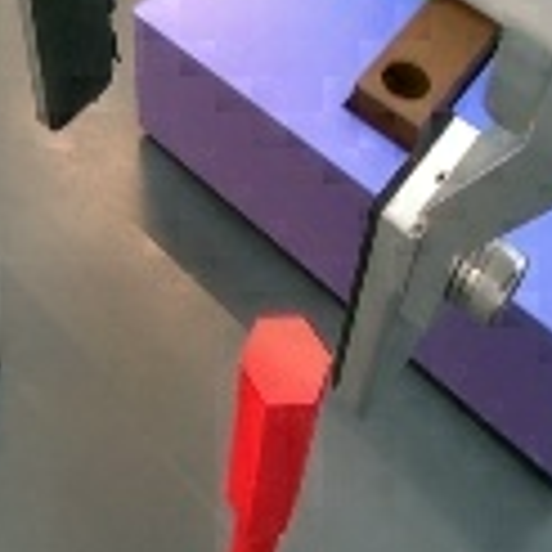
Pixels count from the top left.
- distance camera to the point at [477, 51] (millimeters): 307
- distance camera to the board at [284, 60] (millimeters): 309
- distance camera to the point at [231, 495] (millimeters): 208
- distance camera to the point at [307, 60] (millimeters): 310
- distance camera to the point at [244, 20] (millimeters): 321
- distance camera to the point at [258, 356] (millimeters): 175
